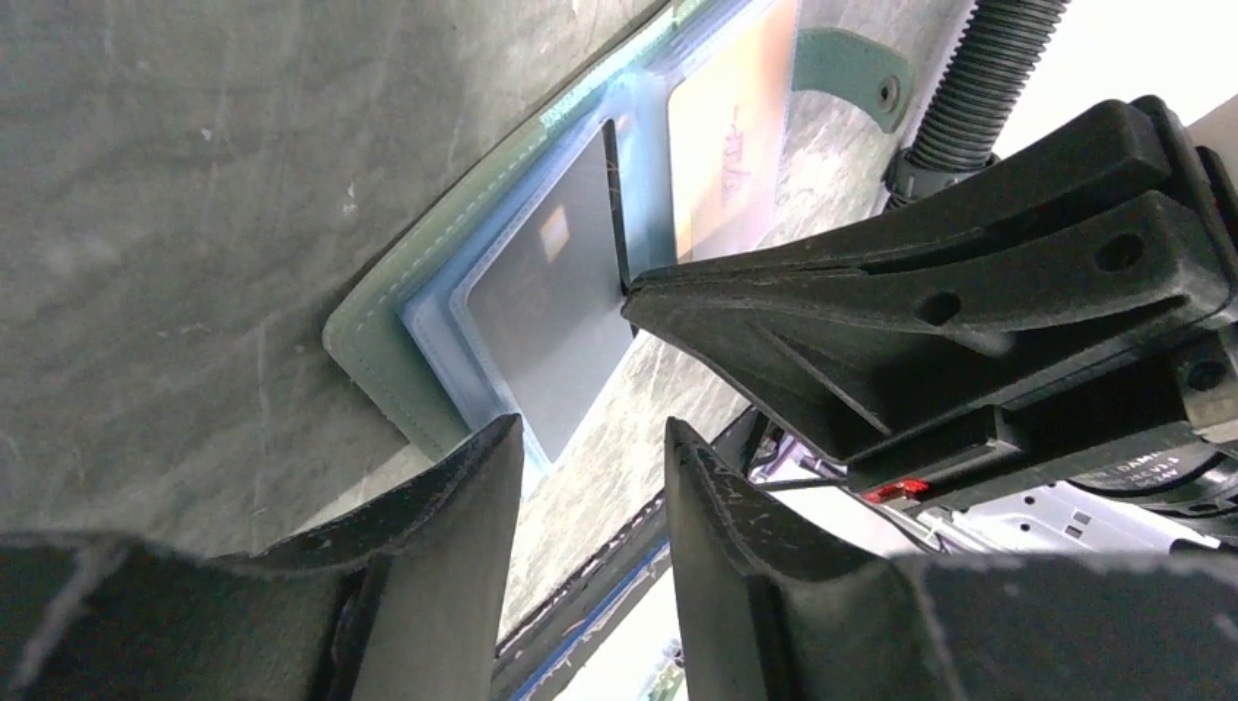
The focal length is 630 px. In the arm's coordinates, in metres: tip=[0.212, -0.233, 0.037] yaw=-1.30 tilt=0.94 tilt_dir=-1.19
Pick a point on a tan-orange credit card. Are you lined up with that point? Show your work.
Tan-orange credit card: pixel (729, 101)
Going straight down, the gripper lands at: (532, 392)
Error right in the image: about 0.073 m
Error up in the image: about 0.050 m
Image right, in the arm's axes = (cos(yaw), sin(yaw)) = (cos(-1.30), sin(-1.30)) = (0.267, -0.964)
Image up, in the arm's axes = (-sin(yaw), cos(yaw)) = (0.964, 0.267)
Move = error right * image right + error up * image up = 0.073 * (0.267, -0.964) + 0.050 * (0.964, 0.267) = (0.068, -0.057) m
Target = tip + move = (0.212, -0.233) + (0.068, -0.057) = (0.280, -0.290) m
Distance to move = sqrt(0.068^2 + (-0.057)^2) = 0.089 m
Lined up (within 0.02 m)? 0.089 >= 0.02, so no
